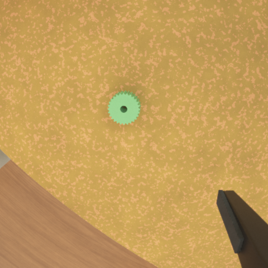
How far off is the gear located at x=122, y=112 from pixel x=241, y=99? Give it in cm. About 15.0cm.
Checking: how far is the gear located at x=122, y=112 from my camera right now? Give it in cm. That's 27.9cm.
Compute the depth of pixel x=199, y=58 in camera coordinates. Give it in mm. It's about 269mm away.
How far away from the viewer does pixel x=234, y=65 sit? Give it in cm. It's roughly 26.7cm from the lens.
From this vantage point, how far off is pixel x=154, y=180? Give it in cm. Estimated at 32.6cm.
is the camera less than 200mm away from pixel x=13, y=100 no
